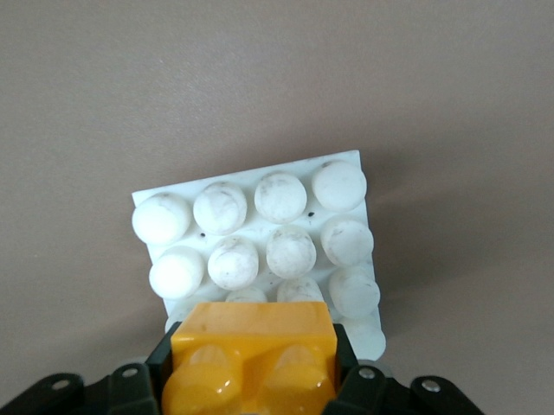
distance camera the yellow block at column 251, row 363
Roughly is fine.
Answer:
Approximately 12cm
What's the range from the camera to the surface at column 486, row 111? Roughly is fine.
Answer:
Approximately 20cm
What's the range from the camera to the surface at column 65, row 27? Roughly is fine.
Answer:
Approximately 17cm
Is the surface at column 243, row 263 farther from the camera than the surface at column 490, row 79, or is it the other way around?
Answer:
The surface at column 490, row 79
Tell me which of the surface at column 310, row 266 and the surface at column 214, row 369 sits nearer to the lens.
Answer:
The surface at column 214, row 369
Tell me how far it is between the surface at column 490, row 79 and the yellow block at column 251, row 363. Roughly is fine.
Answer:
Approximately 20cm
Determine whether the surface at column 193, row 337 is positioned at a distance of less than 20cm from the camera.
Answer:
Yes
